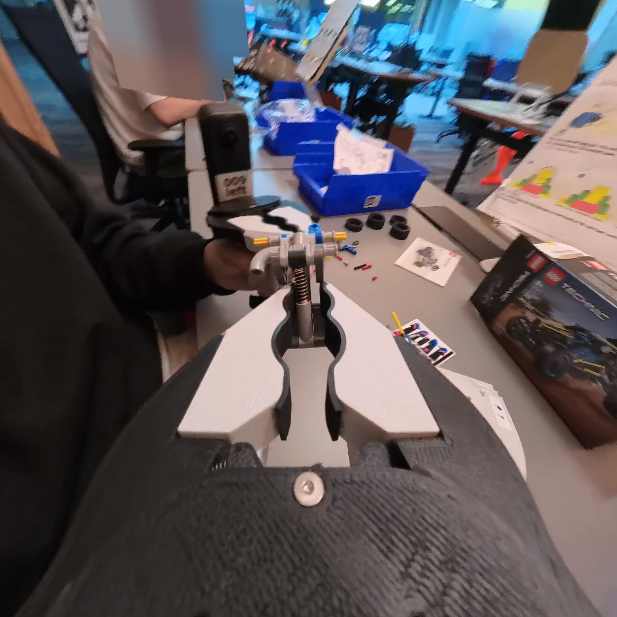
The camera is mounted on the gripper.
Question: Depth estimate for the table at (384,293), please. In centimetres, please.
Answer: 47.2 centimetres.

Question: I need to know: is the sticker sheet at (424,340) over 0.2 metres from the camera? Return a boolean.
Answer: True

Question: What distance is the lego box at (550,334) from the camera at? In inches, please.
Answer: 13.4 inches.

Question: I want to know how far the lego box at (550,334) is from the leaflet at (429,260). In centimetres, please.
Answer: 26.1 centimetres.

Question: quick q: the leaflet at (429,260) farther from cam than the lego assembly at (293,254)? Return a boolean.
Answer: True

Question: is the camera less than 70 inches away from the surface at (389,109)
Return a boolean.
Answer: False

